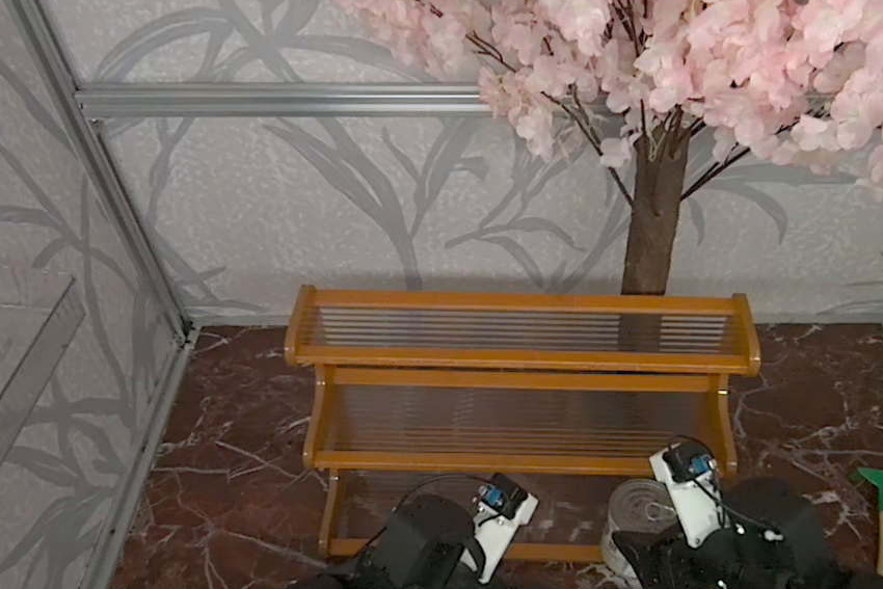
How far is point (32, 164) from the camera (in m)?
0.914
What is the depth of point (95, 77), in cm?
95.1
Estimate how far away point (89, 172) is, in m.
1.017
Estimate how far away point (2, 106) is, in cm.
85.9
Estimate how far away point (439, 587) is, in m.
0.626
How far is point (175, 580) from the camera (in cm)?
95.2
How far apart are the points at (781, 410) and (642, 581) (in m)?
0.511
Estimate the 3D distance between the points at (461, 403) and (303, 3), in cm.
55.6
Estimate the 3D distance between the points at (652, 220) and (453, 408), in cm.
42.2
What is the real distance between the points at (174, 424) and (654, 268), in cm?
71.7
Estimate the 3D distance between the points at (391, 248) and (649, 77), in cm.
62.2
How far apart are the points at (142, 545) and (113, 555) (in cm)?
5.4
